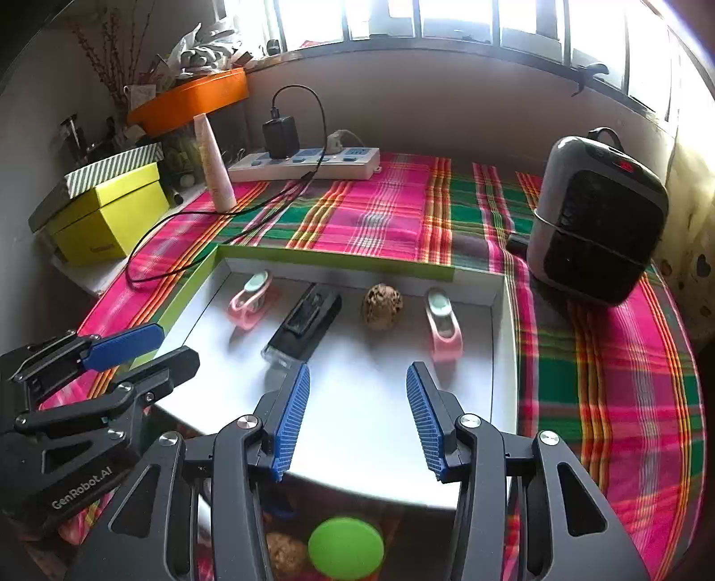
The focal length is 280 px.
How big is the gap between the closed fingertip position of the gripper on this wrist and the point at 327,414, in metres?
0.046

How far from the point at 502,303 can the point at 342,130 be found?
368 mm

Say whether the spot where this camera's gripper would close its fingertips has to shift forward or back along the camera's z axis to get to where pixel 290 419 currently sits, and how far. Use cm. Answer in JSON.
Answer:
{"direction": "back", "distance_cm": 4.3}

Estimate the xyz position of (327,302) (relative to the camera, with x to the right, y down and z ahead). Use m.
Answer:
(-0.019, 0.002, 0.189)

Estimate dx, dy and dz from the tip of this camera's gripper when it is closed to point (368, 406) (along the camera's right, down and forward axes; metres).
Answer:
(0.007, 0.028, 0.027)

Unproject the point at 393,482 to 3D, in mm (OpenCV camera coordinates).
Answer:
(21, 100, 125)

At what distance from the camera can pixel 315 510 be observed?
0.387 feet

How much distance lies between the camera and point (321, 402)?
0.528 feet

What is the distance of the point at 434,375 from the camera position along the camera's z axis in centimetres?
16.5

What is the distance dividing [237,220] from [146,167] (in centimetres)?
23.6

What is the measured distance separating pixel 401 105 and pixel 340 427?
20.09 inches

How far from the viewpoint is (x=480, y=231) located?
0.855 ft

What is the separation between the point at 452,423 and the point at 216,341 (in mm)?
186

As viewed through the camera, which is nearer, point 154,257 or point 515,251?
point 515,251

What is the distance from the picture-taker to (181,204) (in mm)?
405

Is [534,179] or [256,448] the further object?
[534,179]

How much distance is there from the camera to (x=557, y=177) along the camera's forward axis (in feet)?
0.462

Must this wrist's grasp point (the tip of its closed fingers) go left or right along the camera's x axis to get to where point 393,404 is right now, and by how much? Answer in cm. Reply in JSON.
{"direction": "right", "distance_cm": 2.1}

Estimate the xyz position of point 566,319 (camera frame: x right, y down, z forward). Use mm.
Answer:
(174, 16, 178)

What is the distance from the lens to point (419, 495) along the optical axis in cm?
11.9

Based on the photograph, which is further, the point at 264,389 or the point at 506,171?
the point at 506,171

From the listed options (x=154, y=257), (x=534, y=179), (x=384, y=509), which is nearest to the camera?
(x=384, y=509)

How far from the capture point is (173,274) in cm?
26.3

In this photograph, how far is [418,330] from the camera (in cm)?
18.8

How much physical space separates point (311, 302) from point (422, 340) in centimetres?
8.0

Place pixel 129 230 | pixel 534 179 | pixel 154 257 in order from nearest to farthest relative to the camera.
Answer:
pixel 154 257, pixel 129 230, pixel 534 179

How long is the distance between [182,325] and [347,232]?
0.178 m
